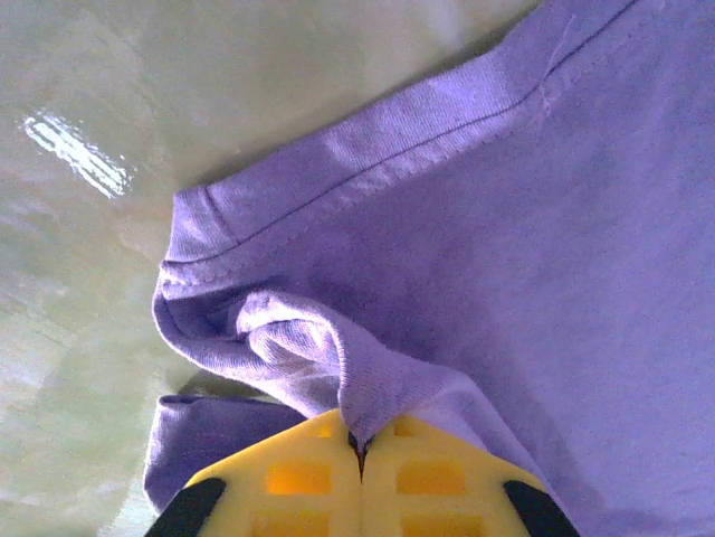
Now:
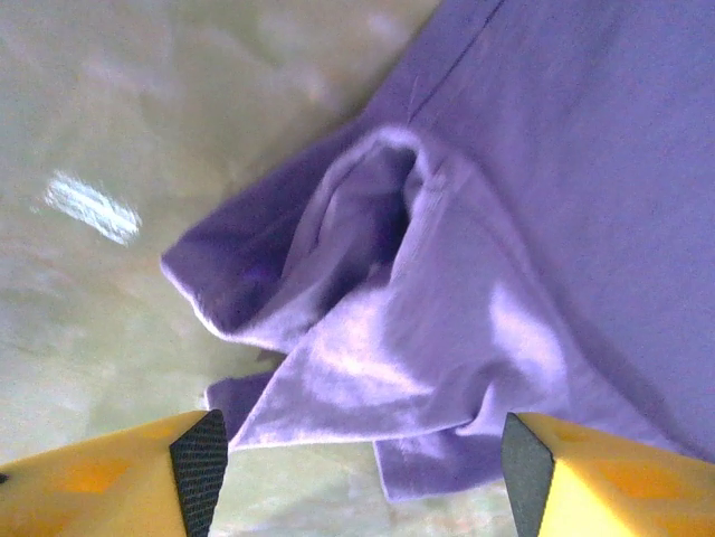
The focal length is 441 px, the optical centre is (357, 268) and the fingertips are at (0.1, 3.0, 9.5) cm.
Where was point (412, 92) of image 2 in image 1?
[563, 34]
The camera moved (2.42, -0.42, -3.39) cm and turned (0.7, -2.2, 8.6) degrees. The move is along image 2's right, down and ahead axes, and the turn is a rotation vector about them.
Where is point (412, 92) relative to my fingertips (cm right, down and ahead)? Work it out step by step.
Same point in image 1: (563, 34)
Lens distortion: small
With the camera's turn undone = (563, 34) rotated by (-0.7, 2.2, -8.6) degrees = (545, 7)
Shift in x = 545 − 412 = 133 px
Pixels from centre = 545 − 357 = 188 px
Depth = (focal length × move right − pixels from centre × move ahead) / shift = (441 × 2.42 − 188 × (-3.39)) / 133 = (1067.22 − (-637.32)) / 133 = 1704.54 / 133 = 12.8 cm
Right of the camera = (x − centre x) × depth / focal length = (412 − 357) × 12.8 / 441 = 1.6 cm
Down from the camera = (y − centre y) × depth / focal length = (92 − 268) × 12.8 / 441 = -5.1 cm
From the fingertips = (right, down, depth) − fingertips = (1.6, -5.1, 12.8) − (0.1, 3.0, 9.5) = (1.5, -8.1, 3.3) cm
Between the fingers? no
